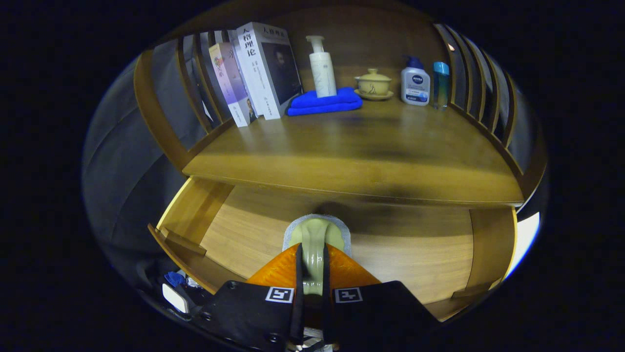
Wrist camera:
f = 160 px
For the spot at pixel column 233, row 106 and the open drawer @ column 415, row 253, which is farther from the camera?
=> The spot at pixel column 233, row 106.
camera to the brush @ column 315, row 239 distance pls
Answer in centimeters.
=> Roughly 13.6cm.
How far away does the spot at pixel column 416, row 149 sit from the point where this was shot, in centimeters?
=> Roughly 15.4cm.
